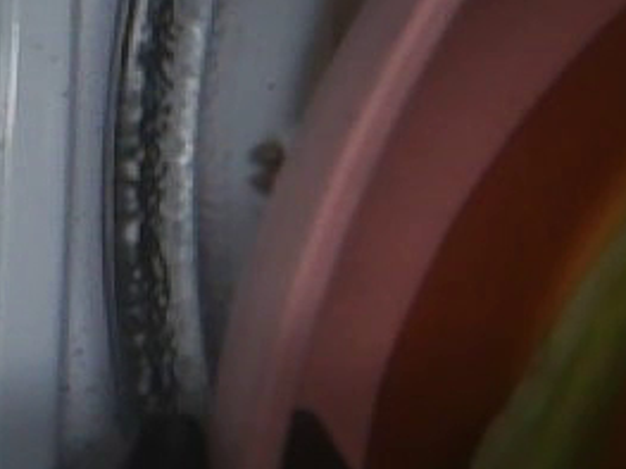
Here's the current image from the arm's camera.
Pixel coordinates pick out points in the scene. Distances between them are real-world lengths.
Input: Based on this photo, what's the distance between pixel 46,10 and pixel 5,346?
Output: 3.9 cm
Input: Based on this photo, what's the distance between pixel 32,270 and pixel 115,8?
Output: 3.2 cm
Input: Based on this photo, what's the distance between pixel 253,455 and pixel 127,403?
Output: 3.0 cm
Input: Please tell me the depth of pixel 127,403 as seen from the camera.
Output: 13.1 cm
Input: Could you estimate how far pixel 115,8 is from the camera?
Output: 13.9 cm
Input: Can you tell how far pixel 46,10 is from the camera?
Output: 13.6 cm
Input: How far off is pixel 5,346 from whoever took this picture?
Output: 13.3 cm
